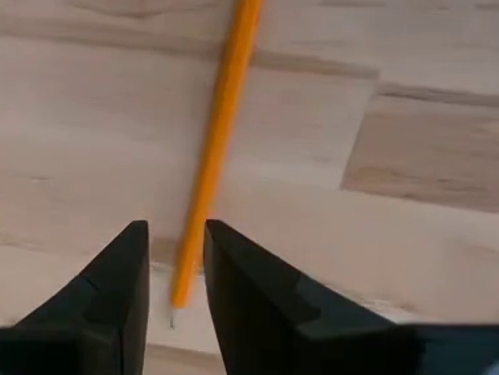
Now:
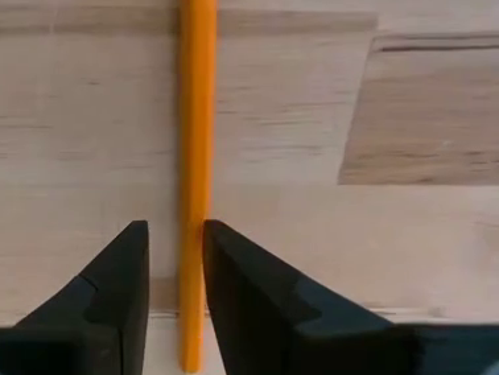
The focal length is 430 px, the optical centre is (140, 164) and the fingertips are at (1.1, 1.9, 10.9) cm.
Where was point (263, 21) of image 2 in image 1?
[292, 62]
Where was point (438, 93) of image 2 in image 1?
[422, 131]
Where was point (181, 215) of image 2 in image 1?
[194, 196]
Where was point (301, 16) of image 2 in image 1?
[321, 62]
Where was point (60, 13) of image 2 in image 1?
[157, 39]
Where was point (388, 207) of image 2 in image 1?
[376, 213]
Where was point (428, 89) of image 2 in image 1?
[414, 127]
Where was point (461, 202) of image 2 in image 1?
[436, 218]
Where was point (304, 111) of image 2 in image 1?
[316, 130]
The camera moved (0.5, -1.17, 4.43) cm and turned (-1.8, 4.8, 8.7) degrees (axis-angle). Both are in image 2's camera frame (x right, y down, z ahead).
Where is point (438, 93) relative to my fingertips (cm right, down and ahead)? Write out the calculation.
Match in image 1: (422, 131)
Lens distortion: small
With the camera's turn undone = (422, 131) rotated by (1.8, -4.8, -8.7) degrees = (366, 82)
Shift in x = 366 - 438 = -72 px
Pixels from centre = 366 - 140 = 226 px
Depth = (focal length * move right - pixels from centre * move ahead) / shift = (430 * 0.5 - 226 * 4.43) / (-72) = (215 - 1001.18) / (-72) = -786.18 / (-72) = 10.9 cm
Right of the camera = (x - centre x) * depth / focal length = (438 - 140) * 10.9 / 430 = 7.6 cm
Down from the camera = (y - centre y) * depth / focal length = (93 - 164) * 10.9 / 430 = -1.8 cm
From the fingertips = (right, down, depth) - fingertips = (7.6, -1.8, 10.9) - (1.1, 1.9, 10.9) = (6.5, -3.7, 0.0) cm
Would the fingertips close on that exact spot? no
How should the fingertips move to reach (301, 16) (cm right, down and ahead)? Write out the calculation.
Match in image 1: (321, 62)
Lens distortion: small
With the camera's turn undone = (321, 62) rotated by (1.8, -4.8, -8.7) degrees = (264, 28)
Shift in x = 264 - 301 = -37 px
Pixels from centre = 264 - 140 = 124 px
Depth = (focal length * move right - pixels from centre * move ahead) / shift = (430 * 0.5 - 124 * 4.43) / (-37) = (215 - 549.32) / (-37) = -334.32 / (-37) = 9.0 cm
Right of the camera = (x - centre x) * depth / focal length = (301 - 140) * 9.0 / 430 = 3.4 cm
Down from the camera = (y - centre y) * depth / focal length = (16 - 164) * 9.0 / 430 = -3.1 cm
From the fingertips = (right, down, depth) - fingertips = (3.4, -3.1, 9.0) - (1.1, 1.9, 10.9) = (2.3, -5.0, -1.9) cm
Would the fingertips close on that exact spot? no
